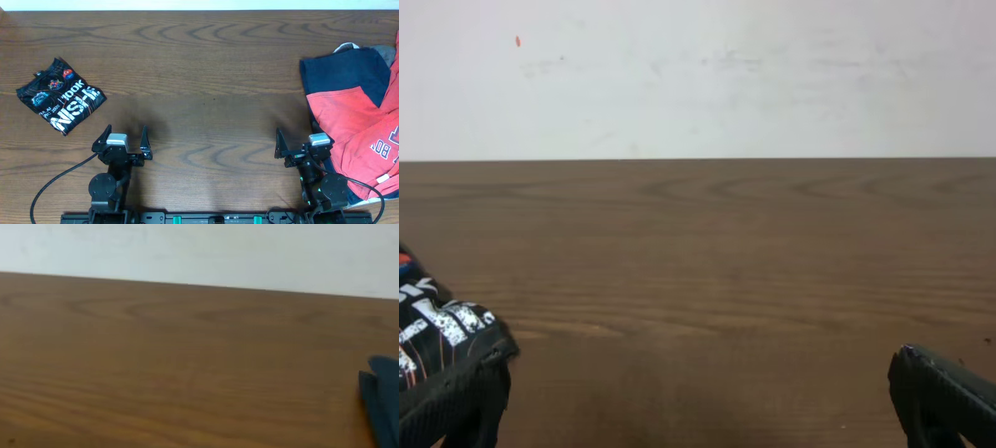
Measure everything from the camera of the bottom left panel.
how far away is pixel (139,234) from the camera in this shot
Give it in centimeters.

That's 61.2 cm.

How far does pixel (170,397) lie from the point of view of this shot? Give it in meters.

Roughly 0.389 m from the viewpoint.

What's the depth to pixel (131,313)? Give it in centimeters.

I'd say 54.7 cm.

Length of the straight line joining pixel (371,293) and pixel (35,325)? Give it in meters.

Close to 0.474 m.

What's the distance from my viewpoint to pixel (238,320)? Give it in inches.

Estimated at 20.7 in.

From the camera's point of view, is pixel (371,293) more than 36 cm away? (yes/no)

yes

